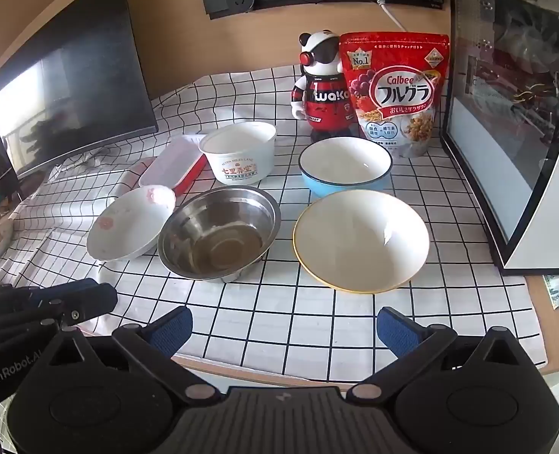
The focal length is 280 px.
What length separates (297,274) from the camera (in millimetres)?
366

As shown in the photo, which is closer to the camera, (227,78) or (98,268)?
(98,268)

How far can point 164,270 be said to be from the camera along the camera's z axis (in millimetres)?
408

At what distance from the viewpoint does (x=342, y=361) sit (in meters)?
0.274

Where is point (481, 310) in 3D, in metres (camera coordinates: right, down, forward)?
(0.253, 0.102, 0.277)

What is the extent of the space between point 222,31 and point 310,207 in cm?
48.6

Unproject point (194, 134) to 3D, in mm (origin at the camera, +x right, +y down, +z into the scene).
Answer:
(-198, -218, 622)

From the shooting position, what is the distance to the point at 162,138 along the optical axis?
0.682 meters

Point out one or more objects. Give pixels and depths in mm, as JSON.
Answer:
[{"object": "yellow-rimmed bowl", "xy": [361, 239], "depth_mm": 350}]

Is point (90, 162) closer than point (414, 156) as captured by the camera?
No

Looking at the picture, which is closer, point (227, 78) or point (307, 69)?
point (307, 69)

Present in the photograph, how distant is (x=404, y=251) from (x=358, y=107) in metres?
0.308

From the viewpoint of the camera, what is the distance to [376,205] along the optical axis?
349 millimetres

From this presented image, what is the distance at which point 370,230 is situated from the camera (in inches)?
13.77

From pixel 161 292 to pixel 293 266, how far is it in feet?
0.640

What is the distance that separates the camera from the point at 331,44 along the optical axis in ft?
1.378

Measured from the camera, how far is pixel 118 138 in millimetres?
619

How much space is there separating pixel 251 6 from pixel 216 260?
0.509 meters
